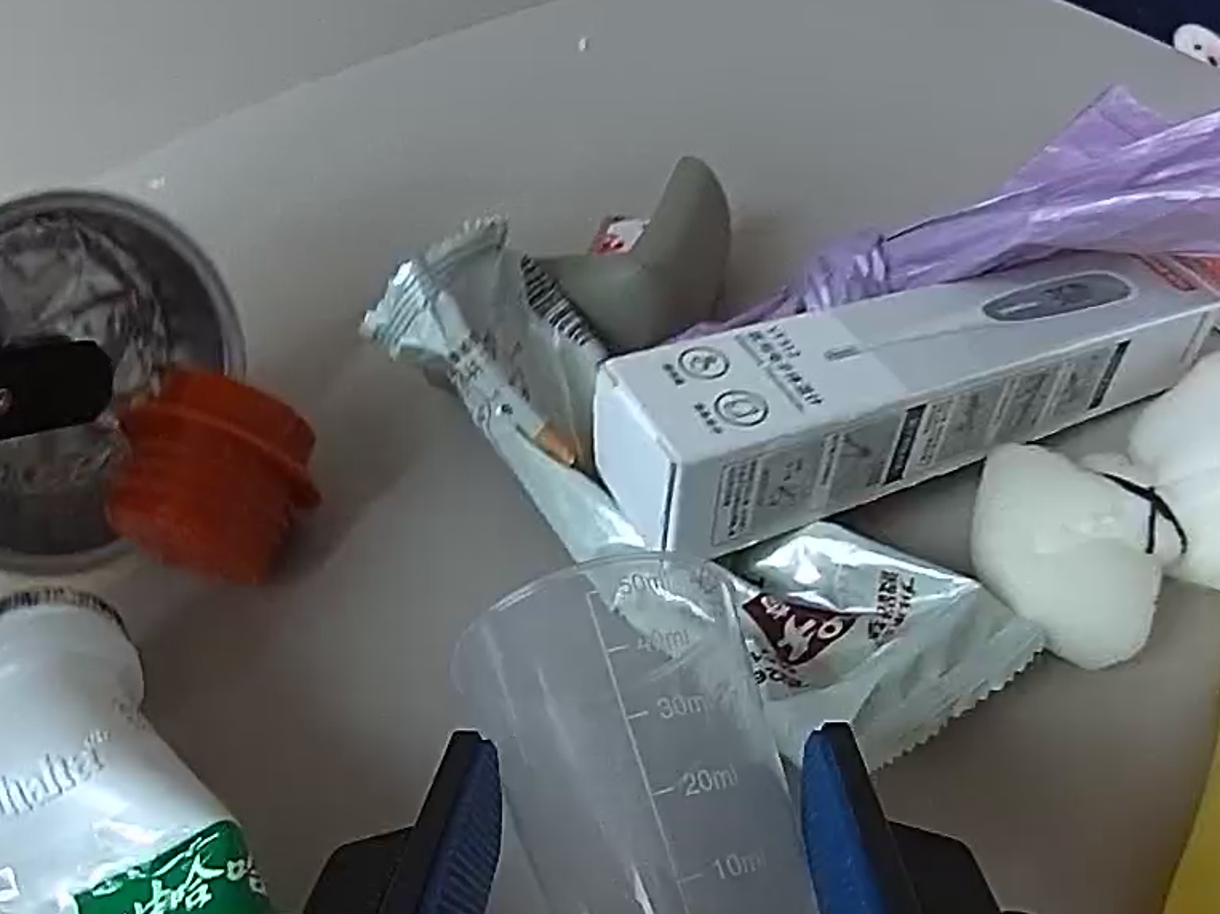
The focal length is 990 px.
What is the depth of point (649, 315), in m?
0.20
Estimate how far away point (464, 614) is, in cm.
18.1
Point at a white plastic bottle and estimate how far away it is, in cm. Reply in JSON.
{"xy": [87, 873], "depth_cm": 11.4}
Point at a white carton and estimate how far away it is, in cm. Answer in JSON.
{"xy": [752, 432], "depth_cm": 14.7}
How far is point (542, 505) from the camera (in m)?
0.18
